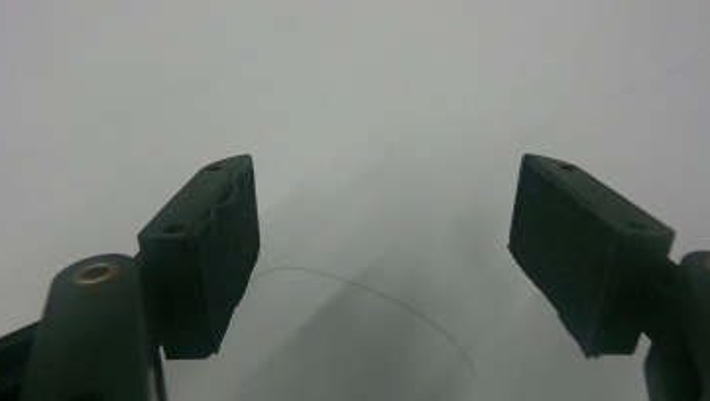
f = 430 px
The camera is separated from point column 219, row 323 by 0.08 m.
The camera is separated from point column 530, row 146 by 0.15 m.
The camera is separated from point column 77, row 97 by 0.18 m.
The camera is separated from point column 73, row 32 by 0.21 m.
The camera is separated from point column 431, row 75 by 0.18 m.
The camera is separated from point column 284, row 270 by 0.13 m.
